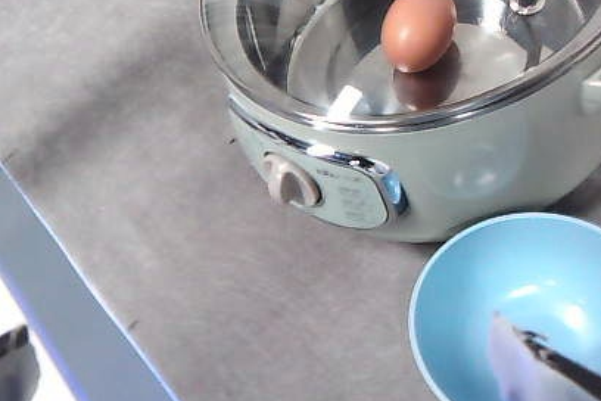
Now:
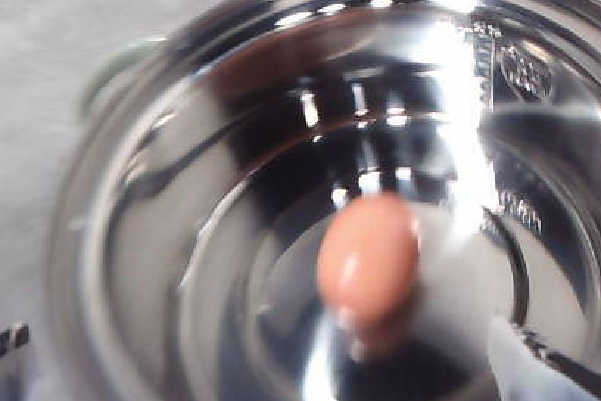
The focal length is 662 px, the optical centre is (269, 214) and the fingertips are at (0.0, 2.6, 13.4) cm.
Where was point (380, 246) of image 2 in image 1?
[427, 14]
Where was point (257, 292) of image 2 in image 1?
[339, 71]
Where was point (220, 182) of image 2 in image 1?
out of view
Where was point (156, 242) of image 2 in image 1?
[279, 17]
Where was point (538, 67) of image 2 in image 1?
out of view
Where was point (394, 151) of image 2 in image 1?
out of view
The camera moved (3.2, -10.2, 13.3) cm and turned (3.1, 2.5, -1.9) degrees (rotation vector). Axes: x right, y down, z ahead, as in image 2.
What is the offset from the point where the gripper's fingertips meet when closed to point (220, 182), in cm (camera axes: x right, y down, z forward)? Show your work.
In image 1: out of view, so can't triangulate
Depth ≈ 31.7 cm
Right of the camera = (x − centre x) × depth / focal length = (220 − 269) × 31.7 / 662 = -2.3 cm
Down from the camera = (y − centre y) × depth / focal length = (182 − 214) × 31.7 / 662 = -1.5 cm
From the fingertips = (right, down, depth) − fingertips = (-2.3, -1.5, 31.7) − (0.0, 2.6, 13.4) = (-2.3, -4.1, 18.3) cm
Is that point where the fingertips would close? no
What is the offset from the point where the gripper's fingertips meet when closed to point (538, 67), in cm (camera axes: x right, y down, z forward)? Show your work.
In image 1: out of view, so can't triangulate
Depth ≈ 26.4 cm
Right of the camera = (x − centre x) × depth / focal length = (538 − 269) × 26.4 / 662 = 10.7 cm
Down from the camera = (y − centre y) × depth / focal length = (67 − 214) × 26.4 / 662 = -5.9 cm
From the fingertips = (right, down, depth) − fingertips = (10.7, -5.9, 26.4) − (0.0, 2.6, 13.4) = (10.7, -8.5, 13.0) cm
Is that point where the fingertips would close? no
